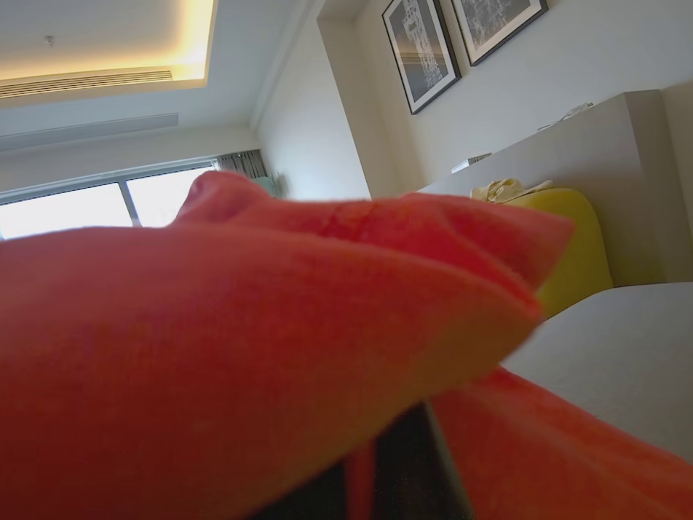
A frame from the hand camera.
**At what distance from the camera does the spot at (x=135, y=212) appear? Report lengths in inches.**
139.5

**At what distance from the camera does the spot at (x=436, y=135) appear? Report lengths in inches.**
83.2

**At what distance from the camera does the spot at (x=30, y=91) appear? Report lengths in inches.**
96.1

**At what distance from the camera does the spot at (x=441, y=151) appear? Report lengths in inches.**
83.0

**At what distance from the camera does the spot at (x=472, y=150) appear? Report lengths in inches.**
75.4

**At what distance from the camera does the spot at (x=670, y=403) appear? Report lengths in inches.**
16.8

